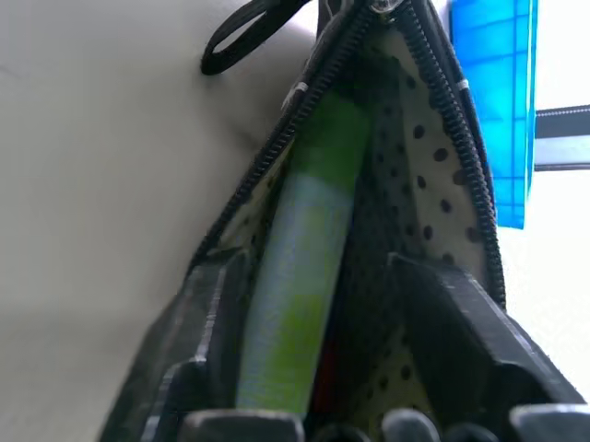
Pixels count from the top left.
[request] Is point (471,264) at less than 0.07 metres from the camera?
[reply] No.
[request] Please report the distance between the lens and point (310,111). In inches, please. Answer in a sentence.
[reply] Along the camera's viewing axis, point (310,111) is 3.4 inches out.
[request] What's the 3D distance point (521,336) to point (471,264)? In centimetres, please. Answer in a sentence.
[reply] A straight line from point (521,336) to point (471,264) would be 2.8 centimetres long.
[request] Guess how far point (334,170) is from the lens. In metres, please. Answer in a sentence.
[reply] Measured from the camera, point (334,170) is 0.123 metres away.
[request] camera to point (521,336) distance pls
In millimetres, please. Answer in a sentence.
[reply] From where the picture was taken, point (521,336) is about 61 millimetres away.
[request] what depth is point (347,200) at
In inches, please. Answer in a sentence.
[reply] The distance between the lens and point (347,200) is 4.9 inches.
